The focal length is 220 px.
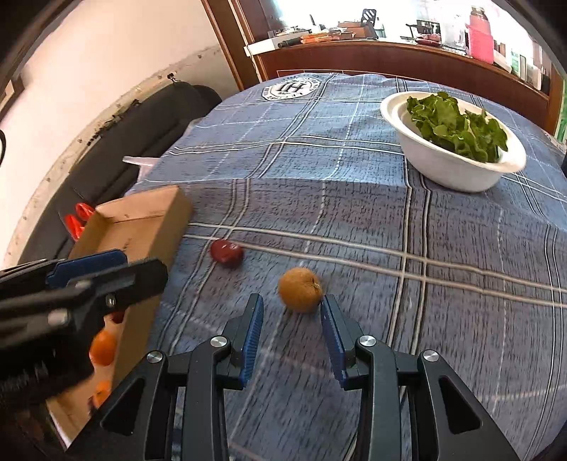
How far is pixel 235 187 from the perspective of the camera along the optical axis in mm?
201

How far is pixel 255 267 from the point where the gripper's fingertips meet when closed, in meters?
0.043

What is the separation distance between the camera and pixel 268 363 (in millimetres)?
116

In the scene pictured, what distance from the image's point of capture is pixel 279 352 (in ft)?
0.390

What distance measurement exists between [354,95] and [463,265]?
32.7cm

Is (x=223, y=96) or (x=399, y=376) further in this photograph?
(x=223, y=96)

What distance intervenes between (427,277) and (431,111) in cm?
14.9

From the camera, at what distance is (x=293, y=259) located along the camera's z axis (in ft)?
0.505

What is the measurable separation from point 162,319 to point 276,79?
543 millimetres

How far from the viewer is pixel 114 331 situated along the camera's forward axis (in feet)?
0.486

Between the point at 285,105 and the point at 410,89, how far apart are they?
0.236 m

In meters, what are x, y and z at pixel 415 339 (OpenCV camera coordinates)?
(0.072, 0.054, 0.101)

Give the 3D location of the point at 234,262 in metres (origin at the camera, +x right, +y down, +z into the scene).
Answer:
(-0.040, 0.014, 0.156)

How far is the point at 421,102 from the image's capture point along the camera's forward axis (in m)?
0.154

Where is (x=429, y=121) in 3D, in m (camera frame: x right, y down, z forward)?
(0.122, -0.107, 0.138)

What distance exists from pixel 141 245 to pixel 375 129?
0.306 m

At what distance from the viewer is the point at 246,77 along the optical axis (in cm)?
100.3

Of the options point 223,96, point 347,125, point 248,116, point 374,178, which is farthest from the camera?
point 223,96

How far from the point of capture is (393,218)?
14.9 cm

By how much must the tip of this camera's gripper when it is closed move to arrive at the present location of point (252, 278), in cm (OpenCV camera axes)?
(-2.7, -1.2, 2.4)

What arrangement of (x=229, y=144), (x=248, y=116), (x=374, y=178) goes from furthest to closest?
1. (x=248, y=116)
2. (x=229, y=144)
3. (x=374, y=178)

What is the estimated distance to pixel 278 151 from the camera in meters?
0.238

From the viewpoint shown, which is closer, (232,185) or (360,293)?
(360,293)

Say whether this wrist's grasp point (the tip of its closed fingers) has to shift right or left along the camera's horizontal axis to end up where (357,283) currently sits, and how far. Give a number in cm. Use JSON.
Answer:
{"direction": "right", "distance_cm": 4.2}

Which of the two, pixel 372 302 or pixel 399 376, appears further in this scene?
pixel 372 302

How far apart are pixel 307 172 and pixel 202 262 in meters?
0.128

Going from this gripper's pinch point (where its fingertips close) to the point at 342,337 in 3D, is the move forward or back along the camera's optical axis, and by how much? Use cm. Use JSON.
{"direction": "back", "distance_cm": 5.0}
